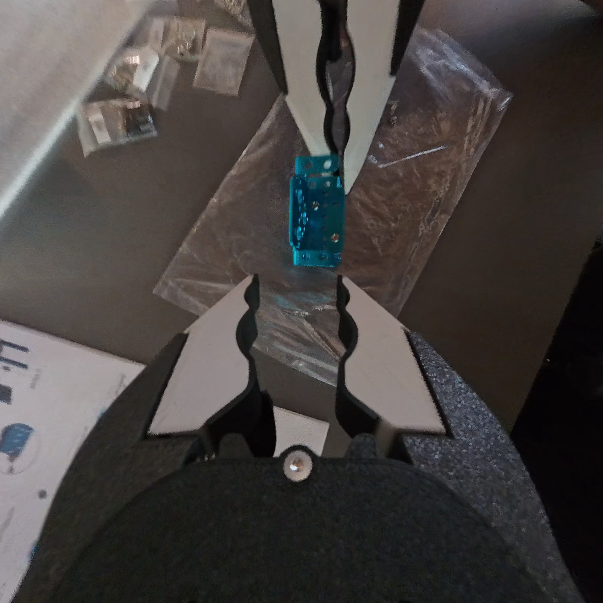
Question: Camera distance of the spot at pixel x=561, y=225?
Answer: Its depth is about 210 mm.

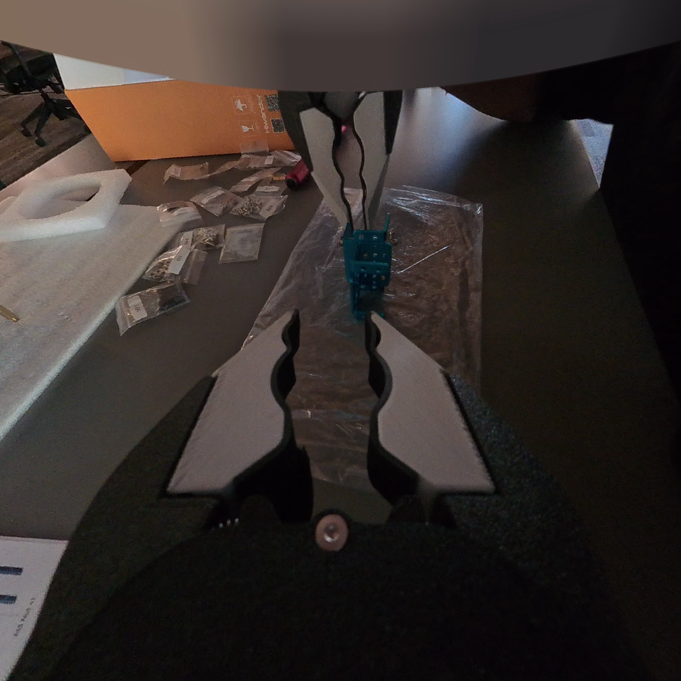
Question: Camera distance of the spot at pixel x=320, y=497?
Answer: Its depth is about 167 mm.

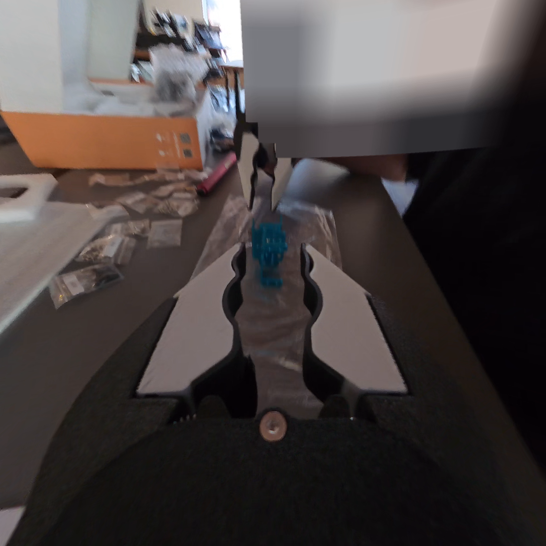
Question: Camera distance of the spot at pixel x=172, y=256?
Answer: Its depth is about 295 mm.

